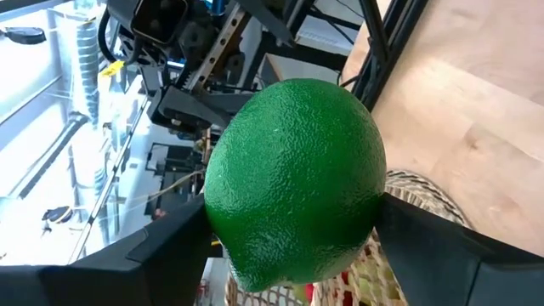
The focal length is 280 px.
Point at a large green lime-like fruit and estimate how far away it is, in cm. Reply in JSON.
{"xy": [295, 174], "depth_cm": 8.0}
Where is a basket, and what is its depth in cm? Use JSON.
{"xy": [372, 286], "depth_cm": 31.4}
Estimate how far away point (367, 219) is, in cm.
8.8
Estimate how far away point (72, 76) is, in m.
4.026
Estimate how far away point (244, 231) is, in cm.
8.2
